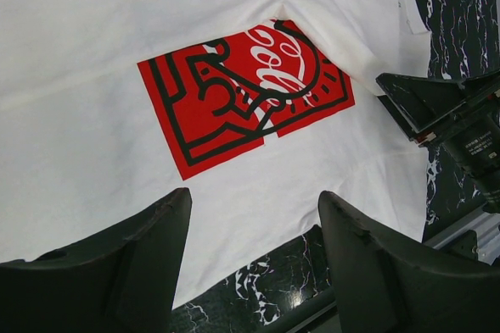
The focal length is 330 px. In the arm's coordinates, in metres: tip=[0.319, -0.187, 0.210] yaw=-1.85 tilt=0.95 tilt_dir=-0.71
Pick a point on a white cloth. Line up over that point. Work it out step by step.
White cloth: at (79, 157)
Where the gripper would land: (152, 165)
Error right in the image ≈ -0.063 m
Error up in the image ≈ 0.009 m
Image right, in the arm's axes = (cos(yaw), sin(yaw)) = (cos(-1.85), sin(-1.85)) = (-0.276, -0.961)
Image up, in the arm's axes = (-sin(yaw), cos(yaw)) = (0.961, -0.276)
Move = error right × image right + error up × image up = -0.063 × (-0.276, -0.961) + 0.009 × (0.961, -0.276) = (0.026, 0.058) m
Target = tip + move = (0.319, -0.187) + (0.026, 0.058) = (0.345, -0.129) m
Distance to move = √(0.026² + 0.058²) = 0.064 m
Already lined up (within 0.02 m)? 0.064 ≥ 0.02, so no
